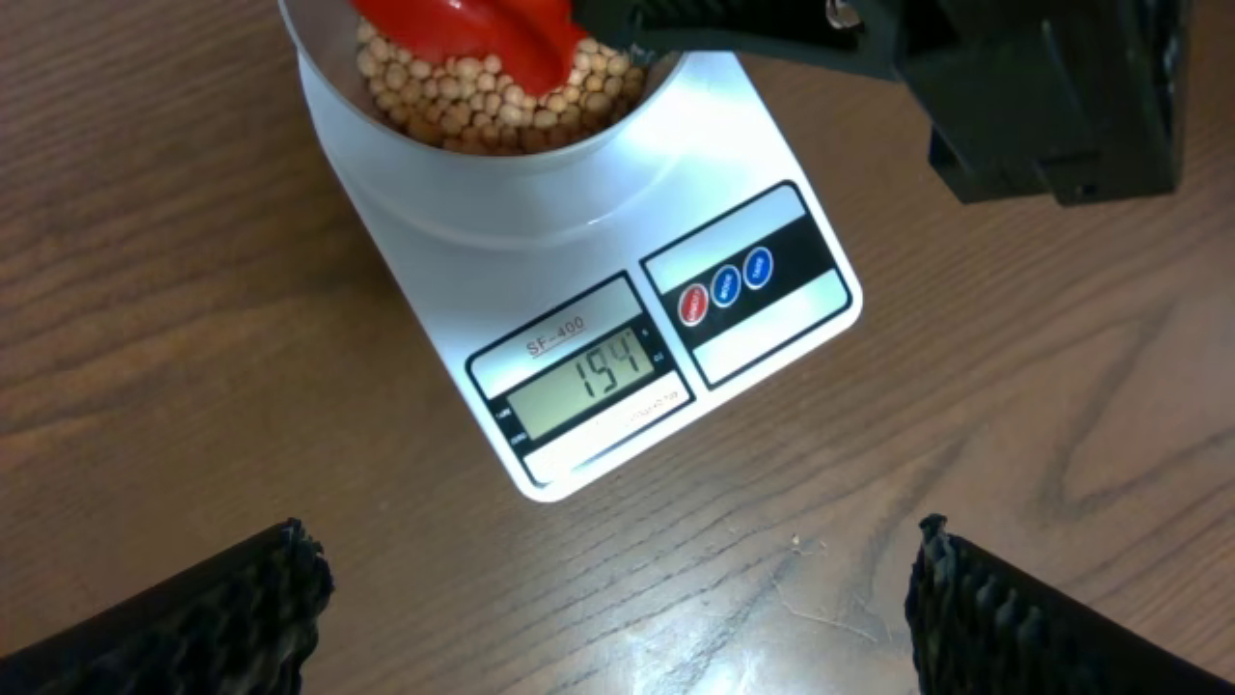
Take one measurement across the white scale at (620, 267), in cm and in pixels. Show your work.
True span ≈ 15.0 cm
Edge pixels: (391, 267), (740, 69)
Apparent span = √((740 − 391)² + (267 − 69)²) = 401 px
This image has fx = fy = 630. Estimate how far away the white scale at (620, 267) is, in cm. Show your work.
Depth = focal length × true span ÷ apparent span = 630 × 15.0 ÷ 401 = 23.6 cm
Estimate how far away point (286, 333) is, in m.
0.239
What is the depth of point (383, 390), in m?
0.240
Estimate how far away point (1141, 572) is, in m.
0.261
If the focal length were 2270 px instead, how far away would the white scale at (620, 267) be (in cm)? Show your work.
Depth = focal length × true span ÷ apparent span = 2270 × 15.0 ÷ 401 = 84.9 cm
